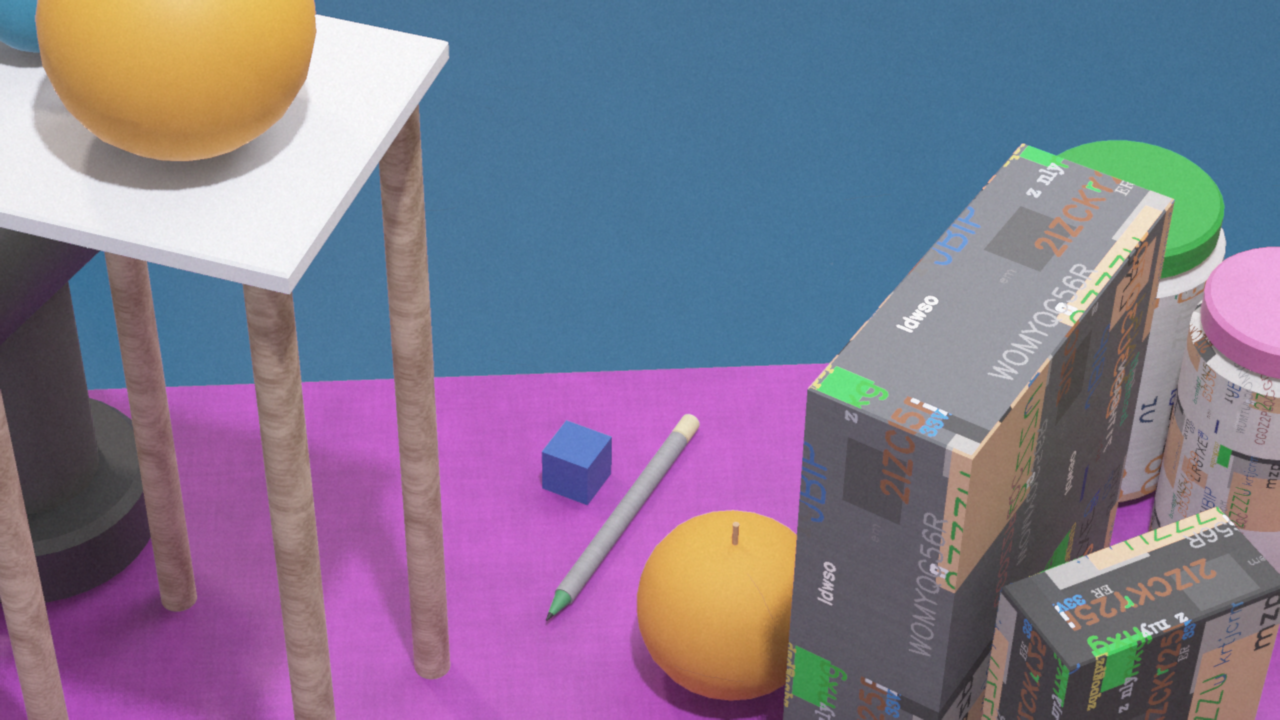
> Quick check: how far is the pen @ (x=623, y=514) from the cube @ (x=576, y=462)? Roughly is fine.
approx. 3 cm
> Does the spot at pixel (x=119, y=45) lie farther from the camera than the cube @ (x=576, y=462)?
no
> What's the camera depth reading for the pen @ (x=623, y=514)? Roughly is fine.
approx. 109 cm
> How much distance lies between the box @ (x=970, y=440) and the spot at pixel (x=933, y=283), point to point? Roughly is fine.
approx. 8 cm
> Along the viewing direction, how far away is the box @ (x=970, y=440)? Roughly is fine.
approx. 82 cm
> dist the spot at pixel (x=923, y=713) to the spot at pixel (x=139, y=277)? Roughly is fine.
approx. 32 cm
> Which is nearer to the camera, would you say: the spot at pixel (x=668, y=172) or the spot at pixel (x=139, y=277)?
the spot at pixel (x=139, y=277)
